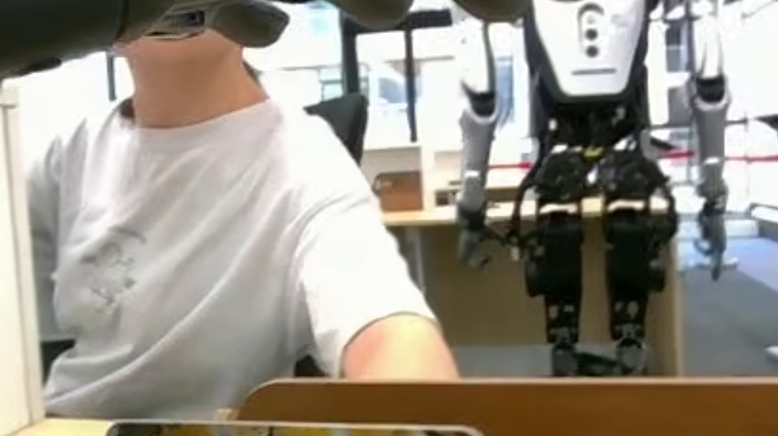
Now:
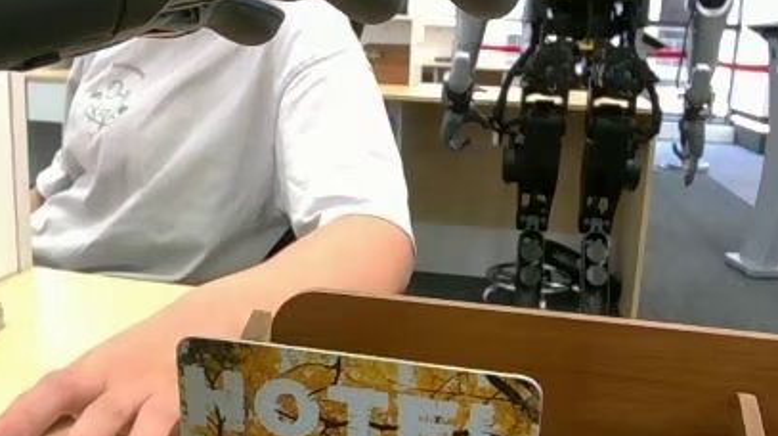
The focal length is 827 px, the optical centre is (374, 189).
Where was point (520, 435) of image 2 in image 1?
out of view
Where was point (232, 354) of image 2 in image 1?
out of view
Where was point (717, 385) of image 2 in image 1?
out of view
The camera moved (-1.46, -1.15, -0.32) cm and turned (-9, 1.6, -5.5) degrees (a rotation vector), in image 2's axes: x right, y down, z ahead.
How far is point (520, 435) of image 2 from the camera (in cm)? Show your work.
Same point in image 1: out of view, so can't triangulate
Depth by eye ≈ 11.9 cm
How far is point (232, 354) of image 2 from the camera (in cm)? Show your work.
Same point in image 1: out of view, so can't triangulate
Depth by eye ≈ 12.5 cm
